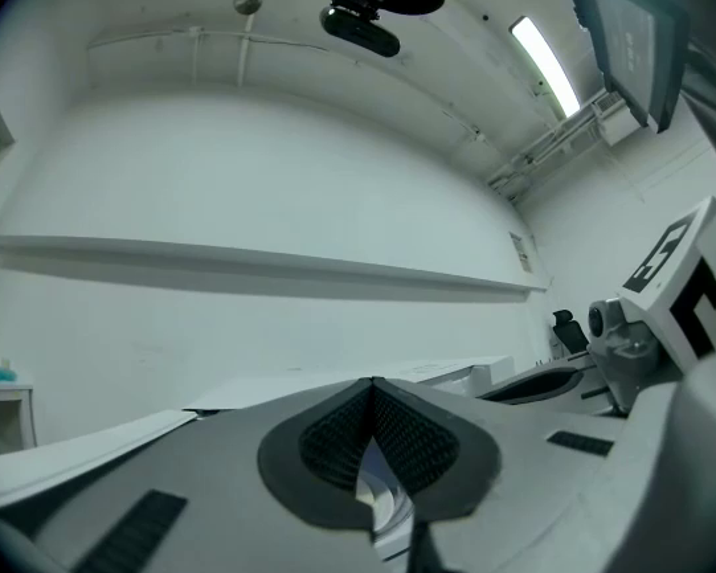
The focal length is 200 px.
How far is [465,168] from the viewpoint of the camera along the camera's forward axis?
1991 mm

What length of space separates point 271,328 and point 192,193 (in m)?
0.697

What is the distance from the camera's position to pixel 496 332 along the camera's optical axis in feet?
4.801

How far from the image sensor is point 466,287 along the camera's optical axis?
1.456 metres

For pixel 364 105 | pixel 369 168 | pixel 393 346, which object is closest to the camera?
pixel 393 346

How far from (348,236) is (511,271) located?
65.84 inches

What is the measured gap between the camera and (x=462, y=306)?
4.480 feet

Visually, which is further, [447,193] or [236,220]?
[447,193]

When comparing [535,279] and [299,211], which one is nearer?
[299,211]

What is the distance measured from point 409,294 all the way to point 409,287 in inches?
1.73

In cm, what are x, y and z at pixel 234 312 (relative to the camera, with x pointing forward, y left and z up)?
(76.2, 51.3, -11.1)

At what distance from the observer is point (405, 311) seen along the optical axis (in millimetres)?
1130

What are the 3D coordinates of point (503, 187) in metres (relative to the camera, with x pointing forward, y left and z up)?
(2.210, -2.011, 1.382)

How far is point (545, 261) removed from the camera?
2.129 m

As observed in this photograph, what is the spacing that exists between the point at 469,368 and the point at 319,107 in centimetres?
190.9

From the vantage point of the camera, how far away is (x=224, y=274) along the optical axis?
2.588 ft

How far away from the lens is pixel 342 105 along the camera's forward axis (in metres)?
1.353
